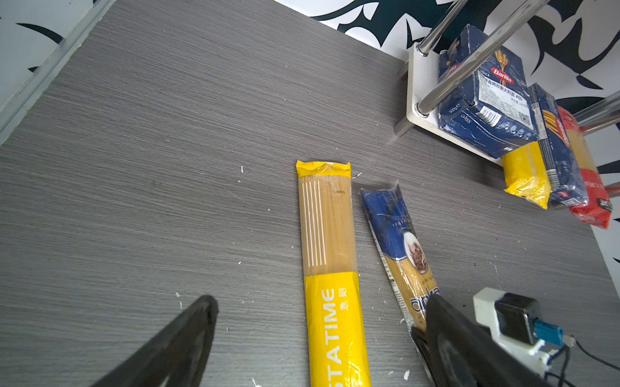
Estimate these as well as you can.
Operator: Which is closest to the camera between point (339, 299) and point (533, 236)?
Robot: point (339, 299)
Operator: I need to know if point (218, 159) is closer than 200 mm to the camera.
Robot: no
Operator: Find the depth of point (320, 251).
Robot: 278 mm
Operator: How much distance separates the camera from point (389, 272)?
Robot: 315 mm
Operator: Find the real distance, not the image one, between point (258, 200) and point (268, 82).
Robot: 205 mm
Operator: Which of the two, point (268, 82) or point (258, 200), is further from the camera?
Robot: point (268, 82)
